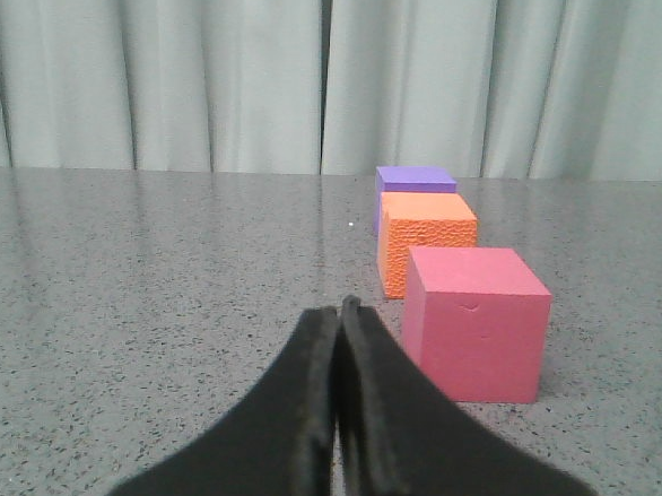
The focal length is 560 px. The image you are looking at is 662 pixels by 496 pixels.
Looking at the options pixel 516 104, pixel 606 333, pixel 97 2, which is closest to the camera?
pixel 606 333

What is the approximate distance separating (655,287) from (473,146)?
12.29 inches

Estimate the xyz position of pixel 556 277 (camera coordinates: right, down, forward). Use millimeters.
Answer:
(174, 22, 433)

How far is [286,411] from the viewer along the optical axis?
75 millimetres

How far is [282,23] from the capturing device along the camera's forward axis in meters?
0.642

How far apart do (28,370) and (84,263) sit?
0.468 feet

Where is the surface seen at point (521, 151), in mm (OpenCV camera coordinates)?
(242, -122, 702)

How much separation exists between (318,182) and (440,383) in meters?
0.425

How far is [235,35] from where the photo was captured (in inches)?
25.66

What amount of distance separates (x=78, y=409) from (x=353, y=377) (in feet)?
0.732

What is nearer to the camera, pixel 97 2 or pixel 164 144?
pixel 97 2

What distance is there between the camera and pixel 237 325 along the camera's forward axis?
34.8 centimetres

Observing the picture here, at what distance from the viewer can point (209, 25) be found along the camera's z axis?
0.647 metres

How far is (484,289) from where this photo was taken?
10.56 inches

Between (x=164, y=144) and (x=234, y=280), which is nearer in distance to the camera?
(x=234, y=280)

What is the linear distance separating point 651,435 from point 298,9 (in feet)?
1.807

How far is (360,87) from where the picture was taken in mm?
671

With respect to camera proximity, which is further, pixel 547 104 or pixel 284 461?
pixel 547 104

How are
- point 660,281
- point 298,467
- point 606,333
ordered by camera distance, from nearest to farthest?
point 298,467
point 606,333
point 660,281

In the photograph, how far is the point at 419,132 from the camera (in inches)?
27.12

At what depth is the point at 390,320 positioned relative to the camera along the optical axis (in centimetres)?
36.3

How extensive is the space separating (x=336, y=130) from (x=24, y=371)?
1.527 feet

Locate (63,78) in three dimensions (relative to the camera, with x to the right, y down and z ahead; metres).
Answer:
(-0.312, -0.198, 0.651)
